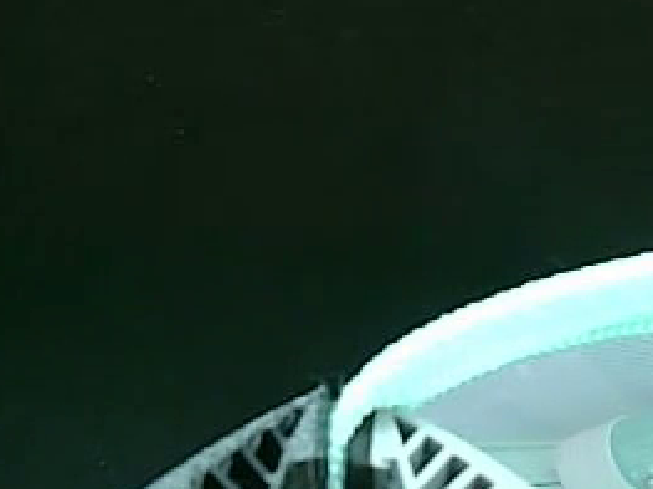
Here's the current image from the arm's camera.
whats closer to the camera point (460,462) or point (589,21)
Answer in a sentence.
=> In the comparison between point (460,462) and point (589,21), the closer to the camera is point (460,462).
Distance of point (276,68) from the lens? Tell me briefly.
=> Looking through the camera, point (276,68) is about 0.375 m away.
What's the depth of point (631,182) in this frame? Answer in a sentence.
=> From the viewpoint of this photo, point (631,182) is 0.350 m away.
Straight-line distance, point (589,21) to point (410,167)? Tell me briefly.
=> Straight-line distance, point (589,21) to point (410,167): 0.080 m.
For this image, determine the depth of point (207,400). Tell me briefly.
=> The depth at point (207,400) is 0.339 m.
